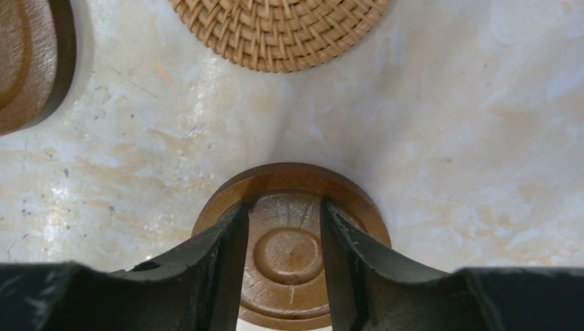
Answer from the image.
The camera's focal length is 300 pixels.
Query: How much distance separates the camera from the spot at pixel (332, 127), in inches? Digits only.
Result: 5.6
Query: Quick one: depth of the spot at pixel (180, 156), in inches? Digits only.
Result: 5.9
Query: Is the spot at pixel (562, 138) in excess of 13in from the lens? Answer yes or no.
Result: No
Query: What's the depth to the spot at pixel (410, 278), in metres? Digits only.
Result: 0.061
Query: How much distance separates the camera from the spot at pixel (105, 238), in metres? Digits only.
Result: 0.174
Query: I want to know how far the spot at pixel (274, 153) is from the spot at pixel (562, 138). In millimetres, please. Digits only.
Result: 137
